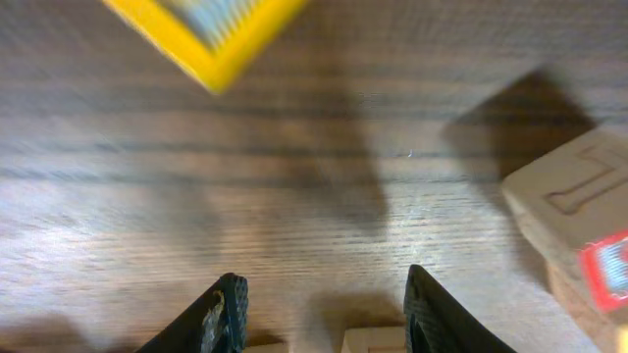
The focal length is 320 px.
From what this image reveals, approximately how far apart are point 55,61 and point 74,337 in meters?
0.106

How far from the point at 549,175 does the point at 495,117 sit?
0.86 inches

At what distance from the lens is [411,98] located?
3.31 inches

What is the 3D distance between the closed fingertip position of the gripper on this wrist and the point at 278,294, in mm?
28

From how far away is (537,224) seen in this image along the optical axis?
3.33 inches

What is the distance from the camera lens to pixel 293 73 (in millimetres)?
78

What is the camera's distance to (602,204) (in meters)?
0.075

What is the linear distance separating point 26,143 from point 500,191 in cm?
13.7

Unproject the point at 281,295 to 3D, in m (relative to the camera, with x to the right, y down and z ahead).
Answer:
(-0.013, 0.044, 0.119)

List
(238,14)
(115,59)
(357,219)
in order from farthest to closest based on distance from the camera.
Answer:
(357,219), (115,59), (238,14)

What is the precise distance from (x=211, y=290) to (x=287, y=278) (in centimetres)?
3.8

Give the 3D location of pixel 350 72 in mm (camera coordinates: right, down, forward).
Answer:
(9, -26, 79)

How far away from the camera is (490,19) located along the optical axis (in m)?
0.076

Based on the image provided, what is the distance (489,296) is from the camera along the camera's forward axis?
0.130 metres

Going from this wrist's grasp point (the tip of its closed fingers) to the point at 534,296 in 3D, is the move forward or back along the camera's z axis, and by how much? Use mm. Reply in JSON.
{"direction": "forward", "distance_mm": 38}

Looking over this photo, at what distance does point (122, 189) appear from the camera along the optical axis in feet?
0.296

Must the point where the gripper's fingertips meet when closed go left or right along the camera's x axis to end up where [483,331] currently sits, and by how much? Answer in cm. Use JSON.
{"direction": "right", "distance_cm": 3.5}

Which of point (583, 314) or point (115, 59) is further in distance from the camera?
point (583, 314)

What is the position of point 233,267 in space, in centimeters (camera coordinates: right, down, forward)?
(-2.8, 3.1, 10.9)

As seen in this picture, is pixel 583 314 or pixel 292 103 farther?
pixel 583 314

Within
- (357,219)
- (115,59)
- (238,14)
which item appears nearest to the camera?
(238,14)

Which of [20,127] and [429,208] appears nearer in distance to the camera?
[20,127]

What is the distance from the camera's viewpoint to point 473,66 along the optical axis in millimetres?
81

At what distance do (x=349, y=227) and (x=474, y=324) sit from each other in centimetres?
4.6

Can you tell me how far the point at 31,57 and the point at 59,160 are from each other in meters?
0.026

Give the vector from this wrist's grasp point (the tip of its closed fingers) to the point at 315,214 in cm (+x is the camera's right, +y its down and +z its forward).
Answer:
(0.1, -2.2, 0.5)

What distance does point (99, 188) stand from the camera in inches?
3.52
